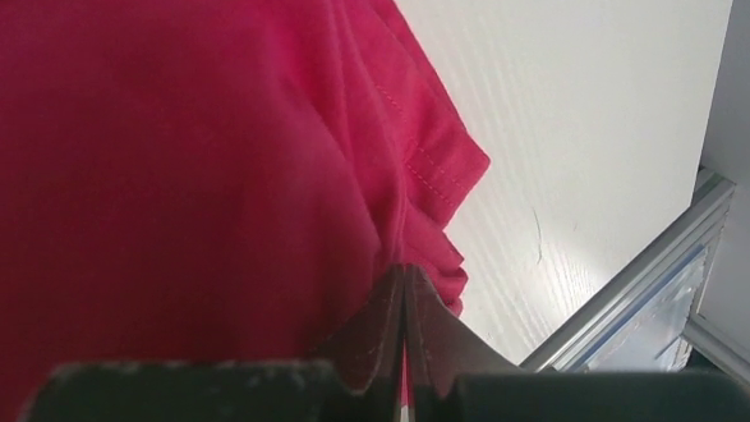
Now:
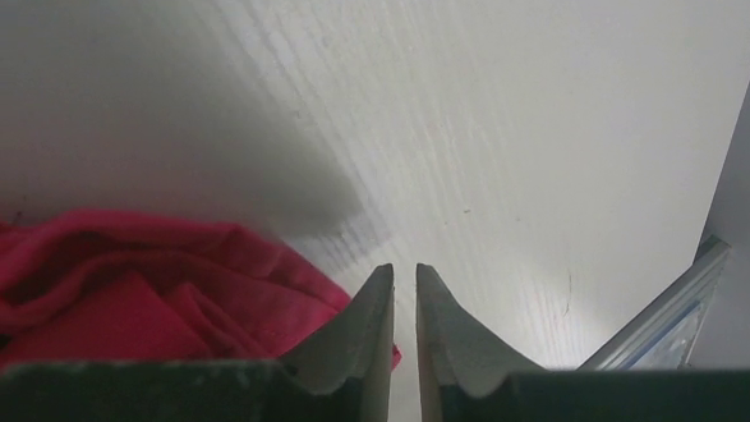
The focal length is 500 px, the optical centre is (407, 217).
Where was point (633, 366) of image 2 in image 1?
[633, 317]
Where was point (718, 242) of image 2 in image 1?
[722, 180]
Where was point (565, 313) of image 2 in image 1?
[539, 262]
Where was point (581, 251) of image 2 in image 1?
[547, 190]
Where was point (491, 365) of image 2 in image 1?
on the gripper
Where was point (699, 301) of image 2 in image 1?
[703, 245]
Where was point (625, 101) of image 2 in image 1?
[571, 4]
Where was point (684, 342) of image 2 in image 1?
[690, 290]
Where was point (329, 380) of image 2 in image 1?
on the gripper
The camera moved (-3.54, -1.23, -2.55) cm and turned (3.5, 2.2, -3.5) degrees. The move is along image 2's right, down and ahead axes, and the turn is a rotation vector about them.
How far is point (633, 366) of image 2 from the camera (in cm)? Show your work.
Match in image 1: (633, 317)
Lens distortion: small
Without the rotation = (633, 317) rotated by (-3.5, -2.2, 3.5) degrees = (606, 360)
Parallax in x = 606 − 633 = -27 px
Pixels from centre = 606 − 407 = 199 px
Depth = (focal length × move right − pixels from centre × move ahead) ÷ parallax = (500 × (-3.54) − 199 × (-2.55)) ÷ (-27) = (-1770 − (-507.45)) ÷ (-27) = -1262.55 ÷ (-27) = 46.8 cm
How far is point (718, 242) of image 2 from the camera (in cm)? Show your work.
Match in image 1: (722, 180)
Lens distortion: small
Without the rotation = (722, 180) rotated by (-3.5, -2.2, 3.5) degrees = (696, 229)
Parallax in x = 696 − 718 = -22 px
Pixels from centre = 696 − 407 = 289 px
Depth = (focal length × move right − pixels from centre × move ahead) ÷ parallax = (500 × (-3.54) − 289 × (-2.55)) ÷ (-22) = (-1770 − (-736.95)) ÷ (-22) = -1033.05 ÷ (-22) = 47.0 cm
